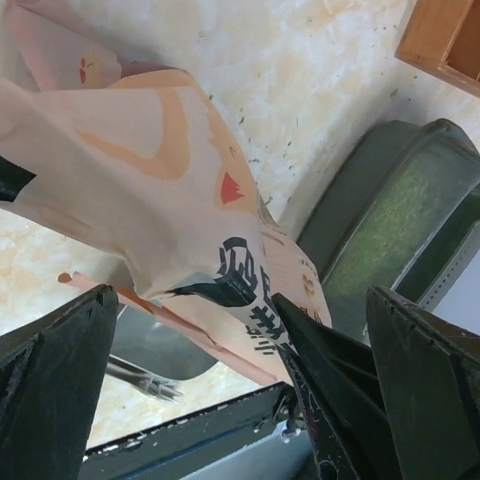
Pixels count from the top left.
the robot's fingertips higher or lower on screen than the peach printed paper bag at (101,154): lower
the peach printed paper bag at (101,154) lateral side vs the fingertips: left
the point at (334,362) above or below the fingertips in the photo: below
